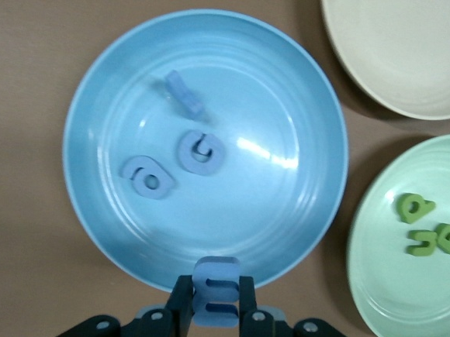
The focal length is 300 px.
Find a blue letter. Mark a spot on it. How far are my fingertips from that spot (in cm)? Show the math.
Where the fingertips would meet: at (215, 302), depth ≈ 16.4 cm
Blue letter: at (216, 290), depth ≈ 14.8 cm
Forward = object depth − fingertip depth = 14.8 − 16.4 = -1.6 cm
Right of the fingertips ≈ 0.2 cm
Down from the fingertips ≈ -1.2 cm
Distance = √(forward² + right² + down²) = √((-1.6)² + 0.2² + (-1.2)²) = 2.0 cm
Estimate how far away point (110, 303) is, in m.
0.23
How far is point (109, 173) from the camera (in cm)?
21.1
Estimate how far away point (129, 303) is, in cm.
23.3
